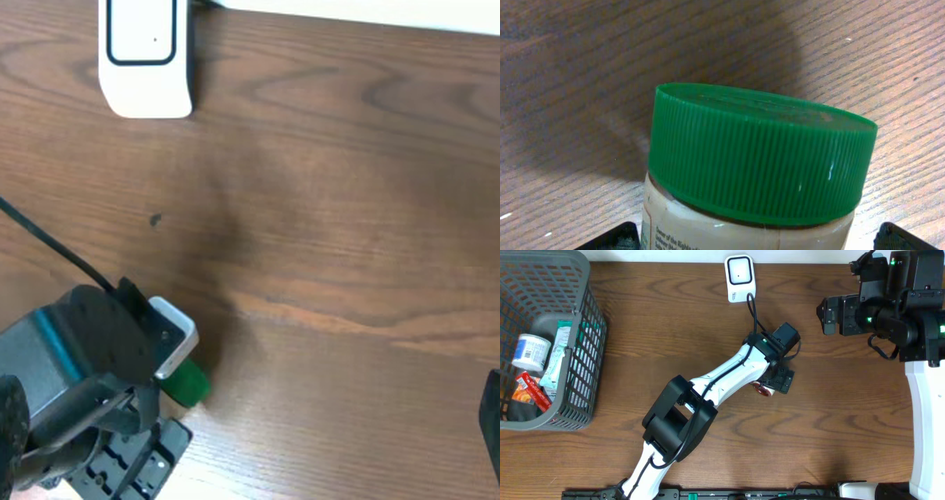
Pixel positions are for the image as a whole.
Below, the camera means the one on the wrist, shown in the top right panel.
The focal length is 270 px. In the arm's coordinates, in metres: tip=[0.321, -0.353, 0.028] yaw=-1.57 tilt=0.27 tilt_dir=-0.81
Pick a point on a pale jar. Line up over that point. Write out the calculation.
Pale jar: at (737, 248)
Where the gripper would land: (740, 195)
Error right in the picture: about -0.009 m
Error up in the picture: about 0.019 m, after correcting for the viewing angle (in raw pixels, the point is below the landing spot)
Picture right, in the arm's axes = (cos(yaw), sin(yaw)) = (cos(-1.57), sin(-1.57)) = (0.001, -1.000)
Picture up, in the arm's axes = (-sin(yaw), cos(yaw)) = (1.000, 0.001)
Move = error right * picture right + error up * picture up = -0.009 * (0.001, -1.000) + 0.019 * (1.000, 0.001) = (0.019, 0.009) m
New position = tip + move = (0.321, -0.353) + (0.019, 0.009) = (0.340, -0.344) m
Distance to move = sqrt(0.019^2 + 0.009^2) = 0.021 m
Lined up before moving (within 0.02 m)? 0.021 >= 0.02, so no
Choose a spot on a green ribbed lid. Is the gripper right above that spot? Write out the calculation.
Green ribbed lid: at (762, 155)
Where the gripper would land: (740, 195)
Error right in the picture: about -0.003 m
Error up in the picture: about 0.040 m
Picture right, in the arm's axes = (cos(yaw), sin(yaw)) = (cos(-1.57), sin(-1.57)) = (0.001, -1.000)
Picture up, in the arm's axes = (-sin(yaw), cos(yaw)) = (1.000, 0.001)
Move = error right * picture right + error up * picture up = -0.003 * (0.001, -1.000) + 0.040 * (1.000, 0.001) = (0.040, 0.003) m
New position = tip + move = (0.321, -0.353) + (0.040, 0.003) = (0.361, -0.350) m
Distance to move = sqrt(0.040^2 + 0.003^2) = 0.040 m
Lined up (within 0.02 m)? 0.040 >= 0.02, so no
